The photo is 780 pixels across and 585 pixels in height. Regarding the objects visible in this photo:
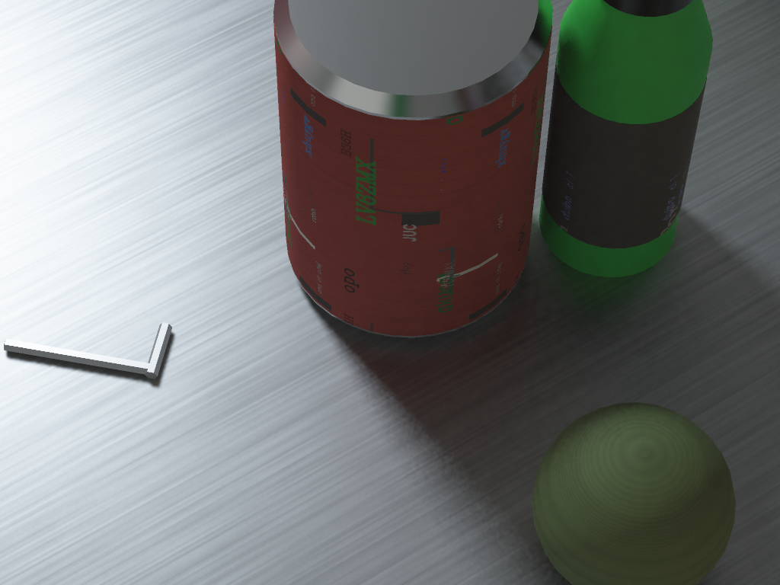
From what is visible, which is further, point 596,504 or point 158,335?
point 158,335

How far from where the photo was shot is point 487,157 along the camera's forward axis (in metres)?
0.559

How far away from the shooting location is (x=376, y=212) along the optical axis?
0.572 meters

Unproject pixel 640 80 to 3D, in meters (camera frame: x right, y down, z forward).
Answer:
(0.067, -0.057, 0.565)

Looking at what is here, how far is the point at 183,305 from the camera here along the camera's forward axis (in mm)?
631

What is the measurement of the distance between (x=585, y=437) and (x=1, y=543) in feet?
0.545

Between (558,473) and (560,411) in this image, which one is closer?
(558,473)

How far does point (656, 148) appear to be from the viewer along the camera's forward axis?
1.930ft

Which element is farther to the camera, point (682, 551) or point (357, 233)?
point (357, 233)

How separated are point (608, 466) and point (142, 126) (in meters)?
0.211

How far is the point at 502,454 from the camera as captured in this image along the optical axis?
60.3 centimetres

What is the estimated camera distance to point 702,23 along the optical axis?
0.568 meters

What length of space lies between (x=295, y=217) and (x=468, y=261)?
0.052 meters

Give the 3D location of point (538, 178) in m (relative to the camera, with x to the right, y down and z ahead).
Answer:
(0.046, -0.036, 0.660)

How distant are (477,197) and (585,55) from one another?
4.8cm

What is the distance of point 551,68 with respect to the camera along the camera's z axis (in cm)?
68.5

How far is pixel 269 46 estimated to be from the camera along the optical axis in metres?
0.690

